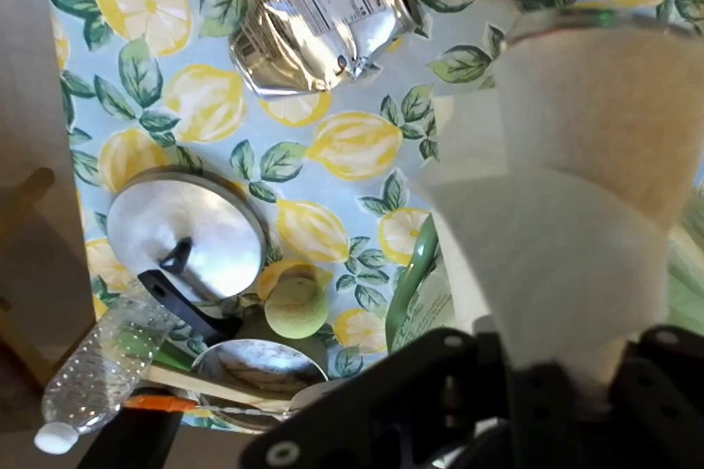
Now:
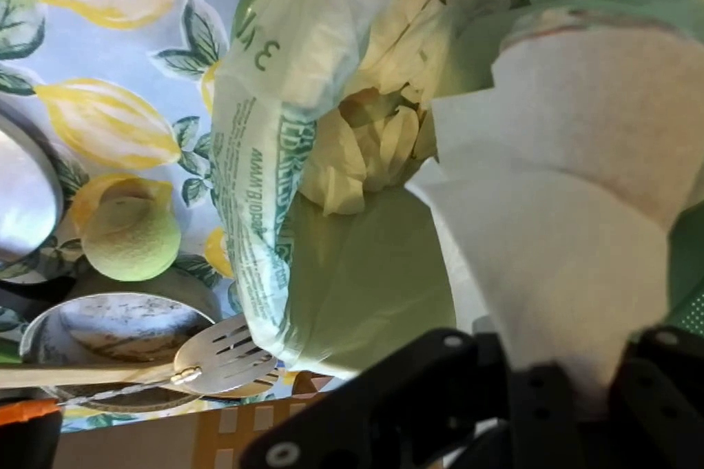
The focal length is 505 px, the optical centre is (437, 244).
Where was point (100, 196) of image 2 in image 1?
[283, 270]
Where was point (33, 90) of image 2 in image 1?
[275, 201]
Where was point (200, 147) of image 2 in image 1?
[362, 256]
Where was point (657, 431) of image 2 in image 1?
on the gripper
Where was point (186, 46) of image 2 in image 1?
[381, 196]
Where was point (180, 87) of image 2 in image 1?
[366, 218]
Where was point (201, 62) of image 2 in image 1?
[386, 207]
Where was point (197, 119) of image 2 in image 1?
[368, 239]
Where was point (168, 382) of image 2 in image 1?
[279, 414]
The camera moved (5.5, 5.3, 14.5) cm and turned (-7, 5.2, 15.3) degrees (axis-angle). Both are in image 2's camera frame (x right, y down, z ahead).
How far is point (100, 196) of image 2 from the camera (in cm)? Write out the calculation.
In image 1: (283, 270)
Lens distortion: small
With the camera's turn undone = (283, 270) rotated by (7, -5.2, -15.3) degrees = (237, 256)
Shift in x = 237 − 100 = 137 px
Pixels from centre = 237 − 437 = -200 px
Depth = (focal length × move right − pixels from centre × move ahead) / shift = (505 × 5.5 − (-200) × 14.5) / 137 = (2777.5 − (-2900)) / 137 = 5677.5 / 137 = 41.4 cm
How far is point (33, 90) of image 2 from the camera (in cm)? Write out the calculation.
In image 1: (275, 201)
Lens distortion: small
With the camera's turn undone = (275, 201) rotated by (7, -5.2, -15.3) degrees = (206, 189)
Shift in x = 206 − 33 = 173 px
Pixels from centre = 206 − 437 = -231 px
Depth = (focal length × move right − pixels from centre × move ahead) / shift = (505 × 5.5 − (-231) × 14.5) / 173 = (2777.5 − (-3349.5)) / 173 = 6127 / 173 = 35.4 cm
